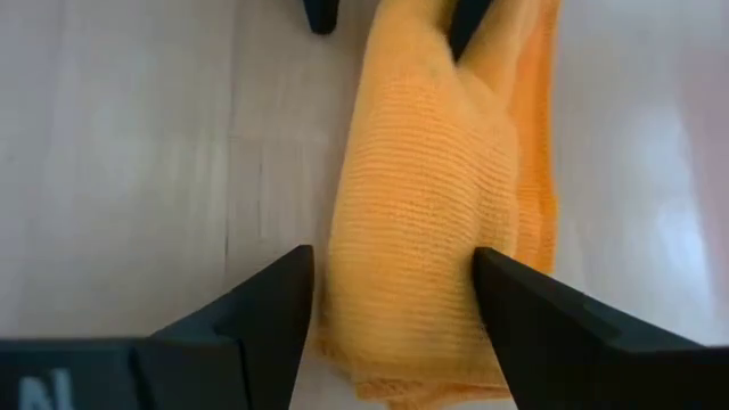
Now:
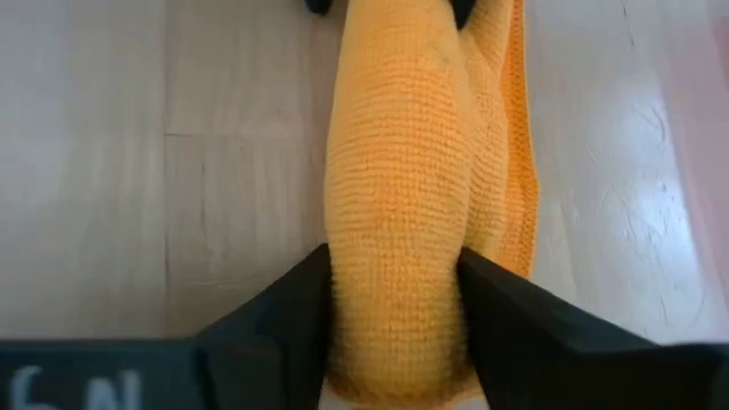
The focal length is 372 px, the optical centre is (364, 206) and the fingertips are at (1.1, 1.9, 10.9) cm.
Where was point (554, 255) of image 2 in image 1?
[569, 266]
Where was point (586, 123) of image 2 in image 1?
[608, 152]
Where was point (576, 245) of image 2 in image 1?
[594, 257]
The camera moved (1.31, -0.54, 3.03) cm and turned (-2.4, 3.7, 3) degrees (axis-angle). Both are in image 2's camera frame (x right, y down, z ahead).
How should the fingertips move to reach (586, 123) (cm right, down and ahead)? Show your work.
Same point in image 1: (608, 152)
Lens distortion: small, but the point shifts too little to triangulate reliably
Depth by eye ≈ 14.5 cm
Right of the camera = (x - centre x) × depth / focal length = (586 - 364) × 14.5 / 372 = 8.7 cm
Down from the camera = (y - centre y) × depth / focal length = (123 - 206) × 14.5 / 372 = -3.2 cm
From the fingertips = (right, down, depth) - fingertips = (8.7, -3.2, 14.5) - (1.1, 1.9, 10.9) = (7.6, -5.1, 3.6) cm
If I closed now, would that point be between the fingertips? no
